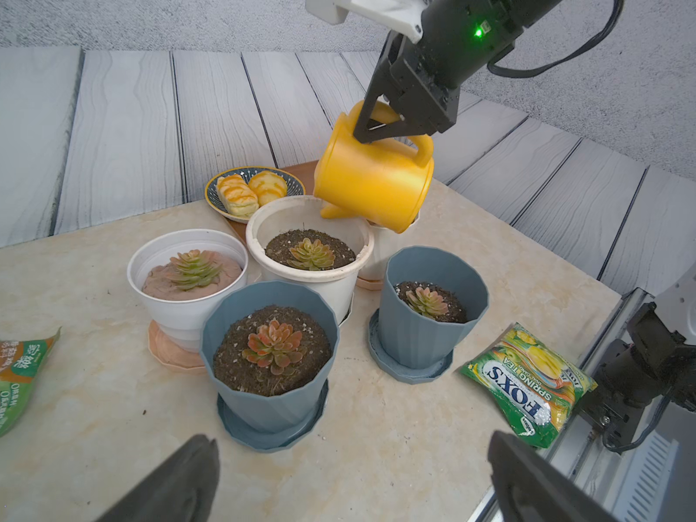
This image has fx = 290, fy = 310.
Operator: Estimate how far from the lens the yellow watering can at pixel (x=373, y=181) is. (Unit: centimetres) Digits only.
Robot: 32
Operator: Is the succulent at pixel (x=310, y=254) less than 20 cm from the camera?
Robot: no
Operator: So how far away from us is the surface at (x=222, y=182) in this picture? (Unit: centimetres) Digits only.
Robot: 59
Operator: At what distance from the camera does the white pot at pixel (x=338, y=290) appear? (Unit: centimetres) Digits only.
Robot: 36
Operator: Find the distance between the surface at (x=609, y=459) and the camera. (Unit: centimetres) Digits only.
Robot: 37
